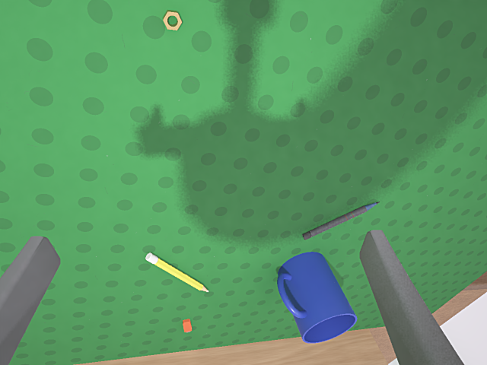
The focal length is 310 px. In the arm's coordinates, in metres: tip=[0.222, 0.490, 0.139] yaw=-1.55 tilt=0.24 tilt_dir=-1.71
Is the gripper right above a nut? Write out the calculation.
Nut: at (172, 26)
Going straight down, the gripper lands at: (163, 38)
Gap right in the picture ≈ 0.008 m
Gap up in the picture ≈ 0.010 m
Picture right, in the arm's axes = (cos(yaw), sin(yaw)) = (cos(-1.55), sin(-1.55)) = (0.021, -1.000)
Picture up, in the arm's axes = (-sin(yaw), cos(yaw)) = (1.000, 0.021)
Move = gap right * picture right + gap up * picture up = 0.008 * (0.021, -1.000) + 0.010 * (1.000, 0.021) = (0.010, -0.008) m
Target = tip + move = (0.222, 0.490) + (0.010, -0.008) = (0.232, 0.482) m
Distance to move = sqrt(0.010^2 + (-0.008)^2) = 0.013 m
Lined up (within 0.02 m)? 0.013 < 0.02, so yes
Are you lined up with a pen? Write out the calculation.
Pen: at (338, 220)
Going straight down, the gripper lands at: (163, 38)
Gap right in the picture ≈ 0.217 m
Gap up in the picture ≈ -0.285 m
Picture right, in the arm's axes = (cos(yaw), sin(yaw)) = (cos(-1.55), sin(-1.55)) = (0.021, -1.000)
Picture up, in the arm's axes = (-sin(yaw), cos(yaw)) = (1.000, 0.021)
Move = gap right * picture right + gap up * picture up = 0.217 * (0.021, -1.000) + (-0.285) * (1.000, 0.021) = (-0.280, -0.223) m
Target = tip + move = (0.222, 0.490) + (-0.280, -0.223) = (-0.058, 0.267) m
Distance to move = sqrt((-0.280)^2 + (-0.223)^2) = 0.358 m
Lined up (within 0.02 m)? 0.358 >= 0.02, so no
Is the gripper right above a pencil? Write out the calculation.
Pencil: at (174, 271)
Going straight down, the gripper lands at: (163, 38)
Gap right in the picture ≈ -0.041 m (measured in the arm's xy plane; from this camera angle, the point appears right of the landing spot)
Gap up in the picture ≈ -0.320 m
Picture right, in the arm's axes = (cos(yaw), sin(yaw)) = (cos(-1.55), sin(-1.55)) = (0.021, -1.000)
Picture up, in the arm's axes = (-sin(yaw), cos(yaw)) = (1.000, 0.021)
Move = gap right * picture right + gap up * picture up = -0.041 * (0.021, -1.000) + (-0.320) * (1.000, 0.021) = (-0.321, 0.034) m
Target = tip + move = (0.222, 0.490) + (-0.321, 0.034) = (-0.099, 0.524) m
Distance to move = sqrt((-0.321)^2 + 0.034^2) = 0.323 m
Lined up (within 0.02 m)? 0.323 >= 0.02, so no
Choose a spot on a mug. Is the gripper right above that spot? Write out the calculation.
Mug: at (314, 298)
Going straight down, the gripper lands at: (163, 38)
Gap right in the picture ≈ 0.157 m
Gap up in the picture ≈ -0.366 m
Picture right, in the arm's axes = (cos(yaw), sin(yaw)) = (cos(-1.55), sin(-1.55)) = (0.021, -1.000)
Picture up, in the arm's axes = (-sin(yaw), cos(yaw)) = (1.000, 0.021)
Move = gap right * picture right + gap up * picture up = 0.157 * (0.021, -1.000) + (-0.366) * (1.000, 0.021) = (-0.363, -0.165) m
Target = tip + move = (0.222, 0.490) + (-0.363, -0.165) = (-0.141, 0.325) m
Distance to move = sqrt((-0.363)^2 + (-0.165)^2) = 0.399 m
Lined up (within 0.02 m)? 0.399 >= 0.02, so no
